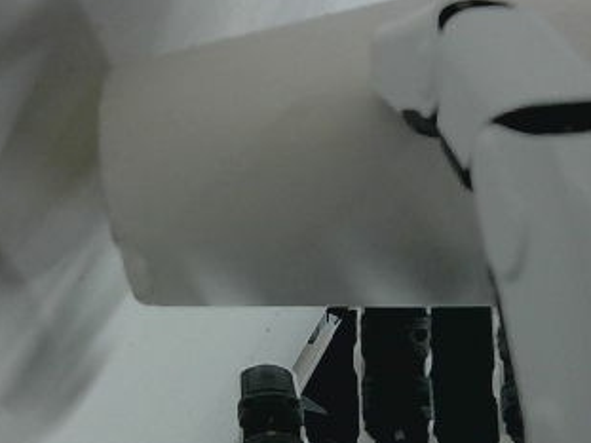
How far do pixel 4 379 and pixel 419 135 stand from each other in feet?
0.428

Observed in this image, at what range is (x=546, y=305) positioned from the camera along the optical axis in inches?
3.31

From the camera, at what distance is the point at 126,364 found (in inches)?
11.60

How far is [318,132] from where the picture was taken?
0.478 feet

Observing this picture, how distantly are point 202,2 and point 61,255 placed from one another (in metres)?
0.072

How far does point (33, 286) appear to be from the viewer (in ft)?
0.684

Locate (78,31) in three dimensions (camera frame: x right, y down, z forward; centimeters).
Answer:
(-4.3, -3.8, 17.9)

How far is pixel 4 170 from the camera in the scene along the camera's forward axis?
17.4 cm

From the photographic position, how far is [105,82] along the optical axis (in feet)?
0.588

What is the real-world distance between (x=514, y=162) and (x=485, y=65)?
0.015 metres

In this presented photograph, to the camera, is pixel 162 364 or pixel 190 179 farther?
pixel 162 364

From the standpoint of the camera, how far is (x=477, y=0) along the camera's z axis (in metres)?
0.110

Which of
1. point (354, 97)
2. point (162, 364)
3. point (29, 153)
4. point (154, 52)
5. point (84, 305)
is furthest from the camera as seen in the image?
point (162, 364)

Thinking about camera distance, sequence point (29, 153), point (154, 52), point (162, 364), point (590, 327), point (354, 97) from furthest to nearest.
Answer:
point (162, 364) > point (154, 52) > point (29, 153) > point (354, 97) > point (590, 327)

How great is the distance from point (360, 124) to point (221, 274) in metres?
0.044

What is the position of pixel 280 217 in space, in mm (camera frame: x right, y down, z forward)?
(-3, -1, 157)

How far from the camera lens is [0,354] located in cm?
20.9

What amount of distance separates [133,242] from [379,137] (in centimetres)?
5.4

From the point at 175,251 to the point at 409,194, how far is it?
0.159 ft

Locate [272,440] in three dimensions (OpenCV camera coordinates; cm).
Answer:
(-0.5, 5.0, 20.1)

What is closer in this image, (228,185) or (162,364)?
(228,185)

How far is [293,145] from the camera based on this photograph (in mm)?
149

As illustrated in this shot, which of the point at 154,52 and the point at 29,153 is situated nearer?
the point at 29,153
